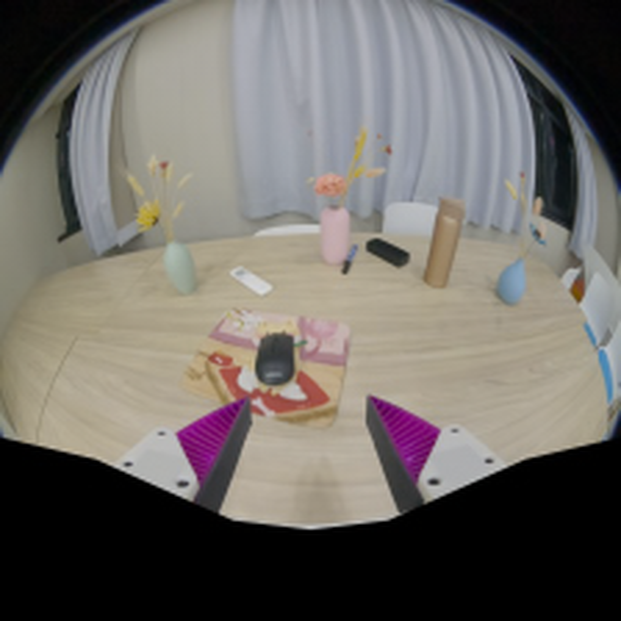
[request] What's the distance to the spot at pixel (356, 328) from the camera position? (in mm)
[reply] Around 443 mm.
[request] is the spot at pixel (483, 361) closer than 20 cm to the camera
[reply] No.
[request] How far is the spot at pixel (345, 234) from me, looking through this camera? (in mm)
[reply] Around 554 mm.
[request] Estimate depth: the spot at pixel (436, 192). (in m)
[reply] Around 1.008 m.
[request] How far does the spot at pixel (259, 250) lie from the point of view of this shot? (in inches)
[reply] Around 27.3 in.
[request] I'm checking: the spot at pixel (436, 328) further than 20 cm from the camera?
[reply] Yes.
